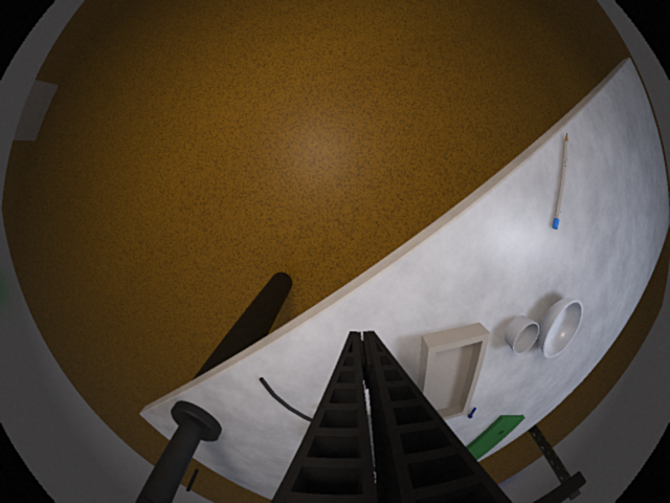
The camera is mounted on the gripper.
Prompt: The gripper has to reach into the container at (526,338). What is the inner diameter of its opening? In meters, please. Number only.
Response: 0.041

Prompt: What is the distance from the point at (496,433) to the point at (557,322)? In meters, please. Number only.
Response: 0.240

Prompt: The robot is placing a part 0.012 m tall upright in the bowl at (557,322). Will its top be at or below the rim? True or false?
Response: True

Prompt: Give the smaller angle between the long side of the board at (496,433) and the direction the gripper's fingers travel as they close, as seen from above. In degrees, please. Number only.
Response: 65

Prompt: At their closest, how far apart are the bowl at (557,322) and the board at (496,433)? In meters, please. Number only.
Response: 0.148

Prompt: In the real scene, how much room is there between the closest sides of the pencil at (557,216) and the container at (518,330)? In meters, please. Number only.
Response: 0.110

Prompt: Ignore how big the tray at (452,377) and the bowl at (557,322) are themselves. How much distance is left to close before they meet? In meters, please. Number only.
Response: 0.096

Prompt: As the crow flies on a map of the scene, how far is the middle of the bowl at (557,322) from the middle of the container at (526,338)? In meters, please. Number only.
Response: 0.076

